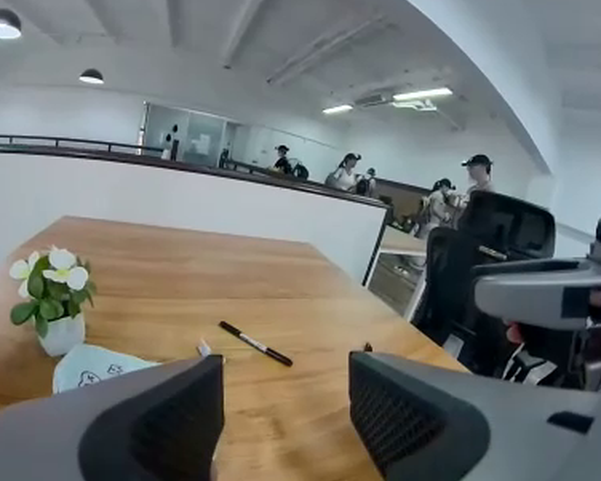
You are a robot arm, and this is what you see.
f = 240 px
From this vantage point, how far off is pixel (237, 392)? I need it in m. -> 0.291 m
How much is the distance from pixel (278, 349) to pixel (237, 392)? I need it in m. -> 0.120 m
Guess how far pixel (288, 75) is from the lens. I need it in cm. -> 475.8 cm
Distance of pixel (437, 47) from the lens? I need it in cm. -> 270.3 cm
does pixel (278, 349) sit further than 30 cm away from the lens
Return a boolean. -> True
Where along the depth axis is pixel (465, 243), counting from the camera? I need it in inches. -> 29.6 in
